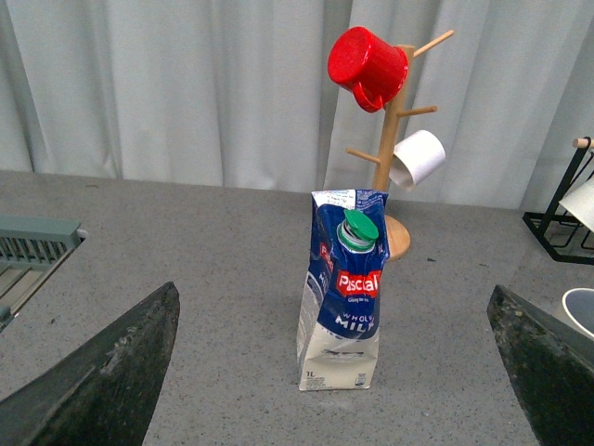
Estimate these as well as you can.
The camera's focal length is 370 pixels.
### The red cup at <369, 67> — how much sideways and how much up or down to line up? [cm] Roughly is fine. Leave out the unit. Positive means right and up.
[+7, +2]

